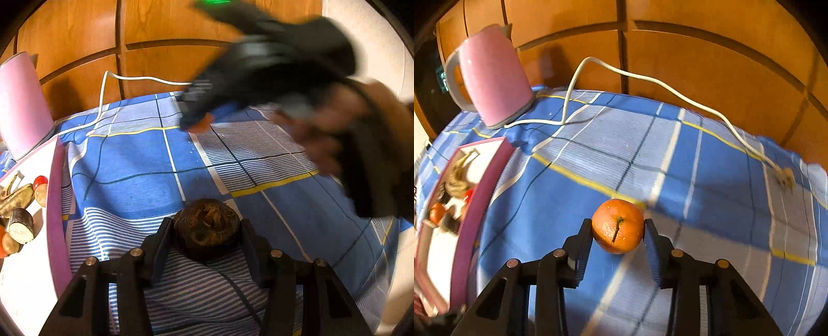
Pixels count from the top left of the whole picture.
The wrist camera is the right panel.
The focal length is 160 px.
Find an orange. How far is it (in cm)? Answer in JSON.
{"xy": [618, 230], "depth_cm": 9.4}
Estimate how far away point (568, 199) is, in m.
0.166
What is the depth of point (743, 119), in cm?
22.4
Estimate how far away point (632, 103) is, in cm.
26.6
